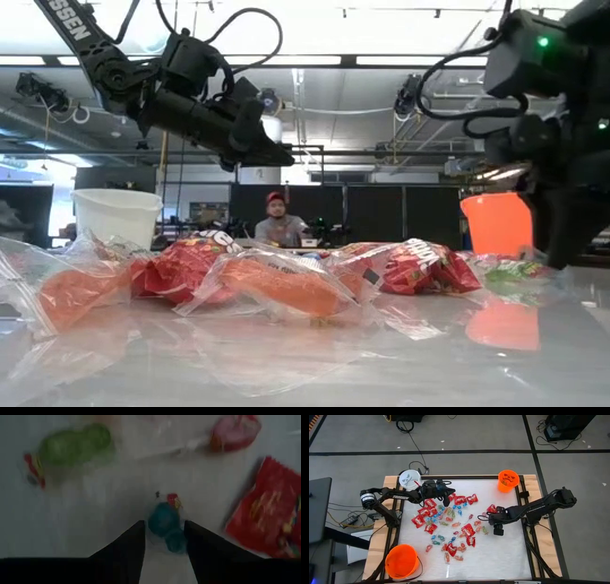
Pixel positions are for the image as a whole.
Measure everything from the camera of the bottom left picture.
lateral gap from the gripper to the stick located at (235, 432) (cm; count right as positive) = 4.3
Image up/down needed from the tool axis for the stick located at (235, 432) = up
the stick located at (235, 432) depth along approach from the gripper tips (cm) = 1.1
